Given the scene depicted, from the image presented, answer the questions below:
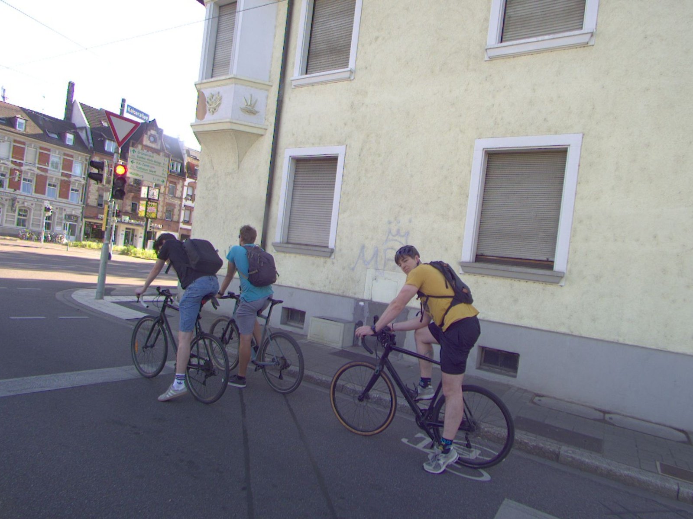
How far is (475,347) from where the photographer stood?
137 inches

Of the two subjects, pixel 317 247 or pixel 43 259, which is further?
pixel 43 259

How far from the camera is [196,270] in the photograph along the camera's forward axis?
14.4ft

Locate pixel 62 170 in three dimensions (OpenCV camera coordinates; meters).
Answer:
(-34.54, -10.47, 53.45)

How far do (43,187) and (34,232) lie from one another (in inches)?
206

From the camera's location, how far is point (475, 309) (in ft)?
12.0

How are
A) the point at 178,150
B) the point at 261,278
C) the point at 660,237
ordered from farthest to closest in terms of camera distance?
the point at 178,150 > the point at 660,237 > the point at 261,278

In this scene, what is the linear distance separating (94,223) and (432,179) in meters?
60.4

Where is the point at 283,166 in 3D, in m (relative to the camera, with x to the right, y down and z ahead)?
(-1.30, -1.87, 9.02)

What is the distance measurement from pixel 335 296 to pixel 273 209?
241 cm

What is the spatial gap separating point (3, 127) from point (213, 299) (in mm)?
58541

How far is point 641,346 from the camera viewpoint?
542cm

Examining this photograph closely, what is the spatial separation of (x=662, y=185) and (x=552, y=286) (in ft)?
5.99

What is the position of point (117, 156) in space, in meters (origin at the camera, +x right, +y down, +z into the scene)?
(-30.65, -13.21, 58.61)

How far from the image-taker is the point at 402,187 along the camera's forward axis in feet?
24.5

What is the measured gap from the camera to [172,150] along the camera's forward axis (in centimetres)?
6813

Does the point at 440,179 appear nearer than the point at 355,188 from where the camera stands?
Yes

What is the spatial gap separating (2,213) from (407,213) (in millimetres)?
57449

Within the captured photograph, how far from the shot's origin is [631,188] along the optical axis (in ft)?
18.5

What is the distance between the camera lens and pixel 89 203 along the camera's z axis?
5631cm

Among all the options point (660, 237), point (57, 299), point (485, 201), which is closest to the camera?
point (660, 237)

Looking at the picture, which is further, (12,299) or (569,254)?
(12,299)

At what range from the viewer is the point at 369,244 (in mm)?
7758
